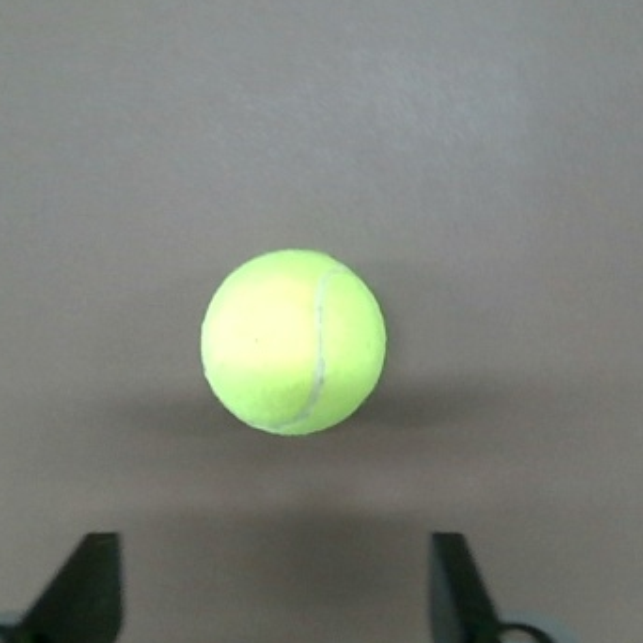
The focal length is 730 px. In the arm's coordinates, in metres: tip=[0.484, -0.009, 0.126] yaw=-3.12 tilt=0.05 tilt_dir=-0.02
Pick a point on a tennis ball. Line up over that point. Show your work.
Tennis ball: pixel (296, 324)
Going straight down, the gripper lands at: (303, 438)
Error right in the picture ~ 0.000 m
Error up in the picture ~ 0.043 m
Picture right, in the arm's axes = (cos(yaw), sin(yaw)) = (cos(-3.12), sin(-3.12)) = (-1.000, -0.022)
Picture up, in the arm's axes = (-sin(yaw), cos(yaw)) = (0.022, -1.000)
Move = error right * picture right + error up * picture up = 0.000 * (-1.000, -0.022) + 0.043 * (0.022, -1.000) = (0.001, -0.043) m
Target = tip + move = (0.484, -0.009) + (0.001, -0.043) = (0.485, -0.052) m
Distance to move = sqrt(0.001**2 + (-0.043)**2) = 0.043 m
Lined up before moving (within 0.02 m)? 0.043 >= 0.02, so no
